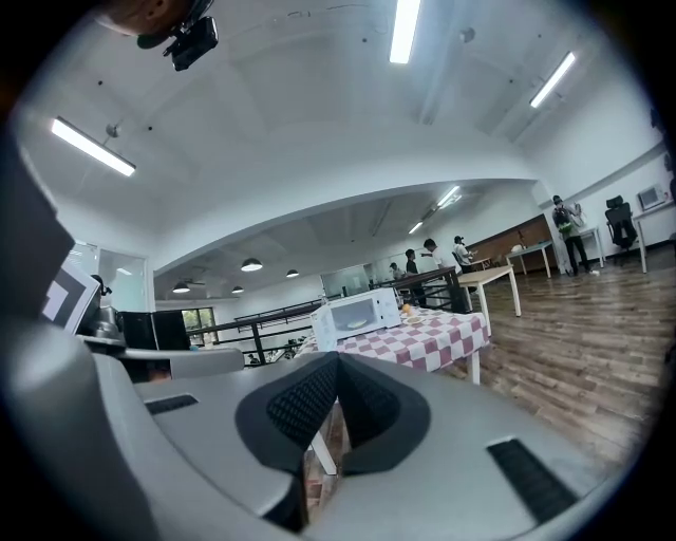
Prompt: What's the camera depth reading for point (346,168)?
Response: Approximately 1.87 m.

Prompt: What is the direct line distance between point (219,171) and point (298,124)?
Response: Approximately 1.34 m.

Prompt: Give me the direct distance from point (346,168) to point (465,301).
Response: Approximately 2.31 m.

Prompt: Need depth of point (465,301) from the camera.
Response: Approximately 1.70 m.

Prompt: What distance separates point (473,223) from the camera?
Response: Approximately 3.74 m.

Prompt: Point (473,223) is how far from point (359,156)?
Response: Approximately 4.12 m.

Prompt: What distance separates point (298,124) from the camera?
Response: Approximately 1.81 m.

